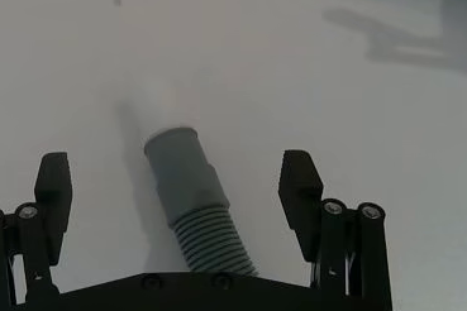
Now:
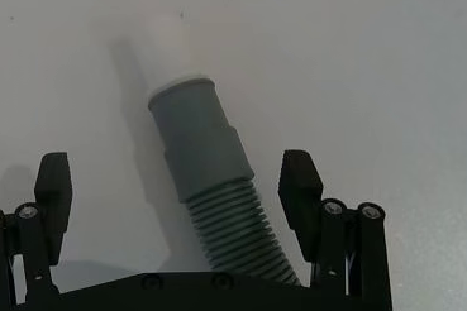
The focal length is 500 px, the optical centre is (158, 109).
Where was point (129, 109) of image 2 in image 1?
[128, 156]
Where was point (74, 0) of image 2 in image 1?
[85, 72]
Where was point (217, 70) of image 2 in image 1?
[200, 125]
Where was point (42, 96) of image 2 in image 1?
[58, 146]
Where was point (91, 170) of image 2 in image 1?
[96, 204]
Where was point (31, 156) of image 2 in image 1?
hidden
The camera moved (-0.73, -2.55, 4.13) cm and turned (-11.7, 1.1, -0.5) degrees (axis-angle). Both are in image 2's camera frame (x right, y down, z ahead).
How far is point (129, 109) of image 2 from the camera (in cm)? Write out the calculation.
In image 1: (128, 156)
Lens distortion: small
Corrected for the turn = (128, 156) rotated by (11.7, -1.1, 0.5) degrees = (118, 53)
Parallax in y = 53 − 109 = -56 px
Pixels from centre = 53 − 109 = -56 px
Depth = (focal length × move down − pixels from centre × move ahead) ÷ parallax = (500 × (-2.55) − (-56) × 4.13) ÷ (-56) = (-1275 − (-231.28)) ÷ (-56) = -1043.72 ÷ (-56) = 18.6 cm
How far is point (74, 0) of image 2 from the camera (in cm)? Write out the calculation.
In image 1: (85, 72)
Lens distortion: small
Corrected for the turn = (85, 72) rotated by (11.7, -1.1, 0.5) degrees = (73, -35)
Parallax in y = -35 − 0 = -35 px
Pixels from centre = -35 − 109 = -144 px
Depth = (focal length × move down − pixels from centre × move ahead) ÷ parallax = (500 × (-2.55) − (-144) × 4.13) ÷ (-35) = (-1275 − (-594.72)) ÷ (-35) = -680.28 ÷ (-35) = 19.4 cm
